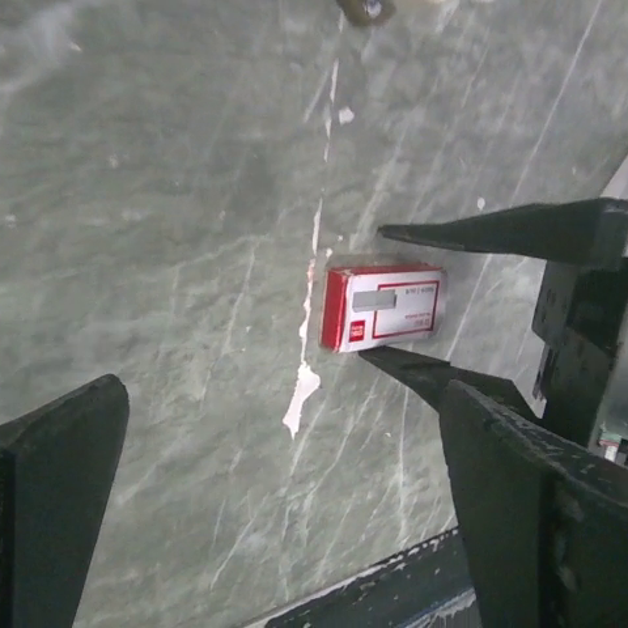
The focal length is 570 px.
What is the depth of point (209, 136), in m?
0.211
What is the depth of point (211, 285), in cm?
22.9
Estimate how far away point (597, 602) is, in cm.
6.9
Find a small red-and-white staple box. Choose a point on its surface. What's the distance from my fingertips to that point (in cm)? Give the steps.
Where the fingertips would meet: at (280, 384), depth ≈ 14.9 cm
Small red-and-white staple box: at (383, 300), depth ≈ 27.3 cm
Forward = object depth − fingertip depth = 27.3 − 14.9 = 12.4 cm
Right of the fingertips ≈ 4.5 cm
Down from the fingertips ≈ -2.6 cm
Distance = √(forward² + right² + down²) = √(12.4² + 4.5² + (-2.6)²) = 13.4 cm
